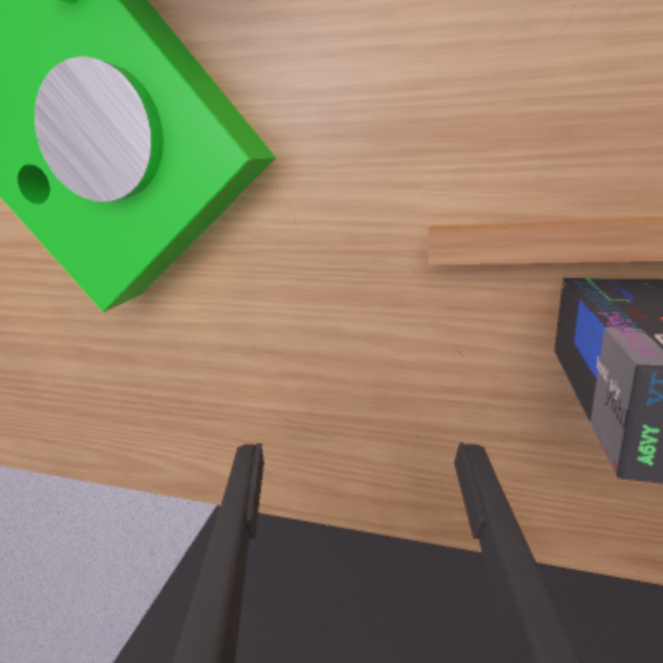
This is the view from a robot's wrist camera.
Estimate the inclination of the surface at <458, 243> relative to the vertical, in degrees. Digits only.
90
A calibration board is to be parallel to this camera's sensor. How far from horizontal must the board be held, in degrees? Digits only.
25
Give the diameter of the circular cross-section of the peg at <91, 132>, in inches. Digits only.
2
